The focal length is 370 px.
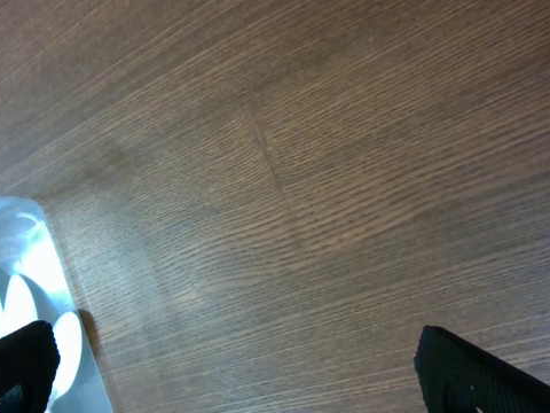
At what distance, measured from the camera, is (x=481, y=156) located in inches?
7.91

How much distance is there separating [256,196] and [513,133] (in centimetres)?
13.7

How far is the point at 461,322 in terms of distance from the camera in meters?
0.204

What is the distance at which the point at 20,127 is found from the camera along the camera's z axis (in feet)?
0.863

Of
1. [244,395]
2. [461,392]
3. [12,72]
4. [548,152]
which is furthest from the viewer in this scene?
[12,72]

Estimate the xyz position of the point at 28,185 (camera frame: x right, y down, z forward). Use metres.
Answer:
(-0.187, -0.016, 0.263)

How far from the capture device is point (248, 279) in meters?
0.227

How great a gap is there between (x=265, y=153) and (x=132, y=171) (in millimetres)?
93

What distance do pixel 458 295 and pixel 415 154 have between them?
0.077 m

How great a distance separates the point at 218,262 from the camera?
0.759ft

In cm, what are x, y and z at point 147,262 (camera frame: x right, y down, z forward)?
(-8.6, 3.7, 24.2)

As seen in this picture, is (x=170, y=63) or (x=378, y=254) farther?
(x=170, y=63)

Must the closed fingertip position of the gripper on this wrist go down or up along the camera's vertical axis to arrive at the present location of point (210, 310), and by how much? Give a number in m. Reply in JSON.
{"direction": "down", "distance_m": 0.031}

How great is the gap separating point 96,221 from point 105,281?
4.2cm

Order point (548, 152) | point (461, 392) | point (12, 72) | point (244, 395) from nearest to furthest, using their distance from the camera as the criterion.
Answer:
point (461, 392) < point (548, 152) < point (244, 395) < point (12, 72)

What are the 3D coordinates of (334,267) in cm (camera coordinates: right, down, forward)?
(3.3, 3.5, 21.7)

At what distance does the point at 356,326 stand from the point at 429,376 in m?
0.124

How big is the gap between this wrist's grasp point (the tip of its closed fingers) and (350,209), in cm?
13.5

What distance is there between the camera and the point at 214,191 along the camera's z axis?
23.1 cm

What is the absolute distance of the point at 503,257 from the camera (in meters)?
0.200

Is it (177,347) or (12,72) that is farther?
(12,72)

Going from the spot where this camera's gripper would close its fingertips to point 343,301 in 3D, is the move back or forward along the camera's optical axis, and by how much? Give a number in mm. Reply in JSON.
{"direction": "forward", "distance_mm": 122}

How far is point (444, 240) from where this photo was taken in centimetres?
20.5

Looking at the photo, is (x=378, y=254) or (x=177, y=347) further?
(x=177, y=347)

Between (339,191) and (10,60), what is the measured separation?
266 mm

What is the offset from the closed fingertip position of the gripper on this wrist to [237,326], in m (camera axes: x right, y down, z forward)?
(-0.013, 0.040, 0.135)

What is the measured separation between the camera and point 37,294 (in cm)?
25.8
